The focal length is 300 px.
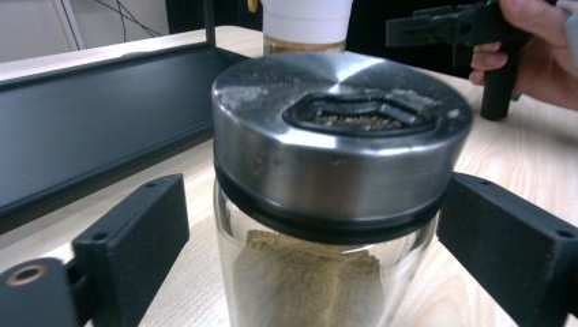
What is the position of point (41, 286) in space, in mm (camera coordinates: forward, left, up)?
(48, 40, -20)

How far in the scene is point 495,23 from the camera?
0.299m

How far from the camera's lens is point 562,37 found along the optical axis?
284 mm

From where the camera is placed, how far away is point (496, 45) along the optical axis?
311mm

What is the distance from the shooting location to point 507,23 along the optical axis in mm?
298

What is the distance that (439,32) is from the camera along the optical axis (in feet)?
1.050

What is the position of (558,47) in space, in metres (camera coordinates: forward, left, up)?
(0.294, -0.269, 0.117)

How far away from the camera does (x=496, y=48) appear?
0.314m

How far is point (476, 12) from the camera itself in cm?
30.0

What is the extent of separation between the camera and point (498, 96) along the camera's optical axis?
35.1cm

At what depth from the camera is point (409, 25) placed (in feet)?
1.102

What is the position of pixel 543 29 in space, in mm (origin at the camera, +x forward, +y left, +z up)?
(285, -246, 130)
